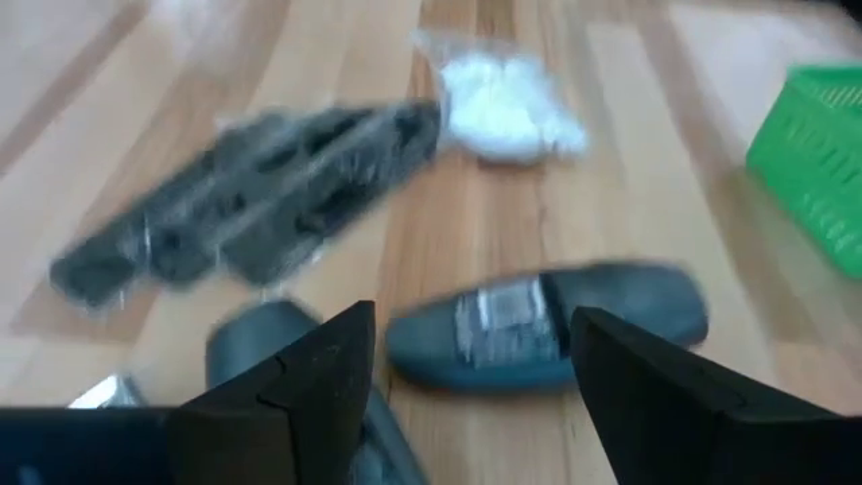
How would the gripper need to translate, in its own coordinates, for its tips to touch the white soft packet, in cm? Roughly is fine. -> 3 centimeters to the right, 4 centimeters up and 15 centimeters forward from the fingertips.
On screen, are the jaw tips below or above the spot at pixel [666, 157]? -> The jaw tips appear below the spot at pixel [666, 157] in the photo.
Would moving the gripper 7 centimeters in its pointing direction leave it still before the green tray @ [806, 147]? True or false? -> True.
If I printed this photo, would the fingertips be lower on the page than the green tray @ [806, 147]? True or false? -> True.
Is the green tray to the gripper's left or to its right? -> I'd say right.
